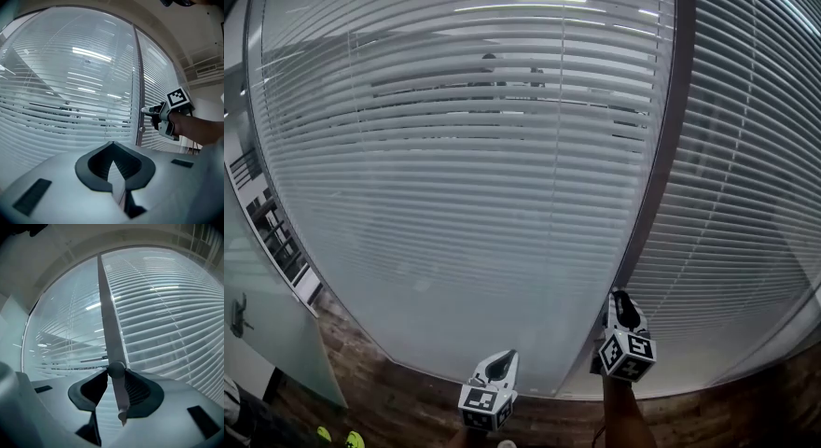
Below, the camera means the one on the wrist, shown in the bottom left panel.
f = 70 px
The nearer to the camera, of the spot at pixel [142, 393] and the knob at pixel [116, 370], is the spot at pixel [142, 393].
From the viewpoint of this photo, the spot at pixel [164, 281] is 6.4 in away.
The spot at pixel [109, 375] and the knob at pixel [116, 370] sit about 0.6 in from each other.
